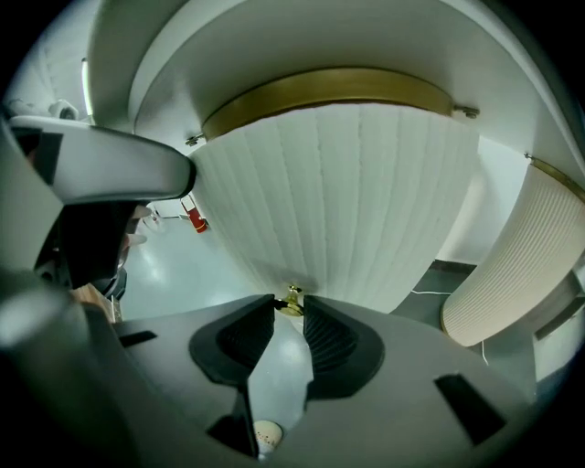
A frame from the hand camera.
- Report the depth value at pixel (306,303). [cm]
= 10.0
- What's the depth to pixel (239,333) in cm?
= 6.8
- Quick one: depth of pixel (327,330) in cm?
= 7.6
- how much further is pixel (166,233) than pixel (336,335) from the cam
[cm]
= 163.2
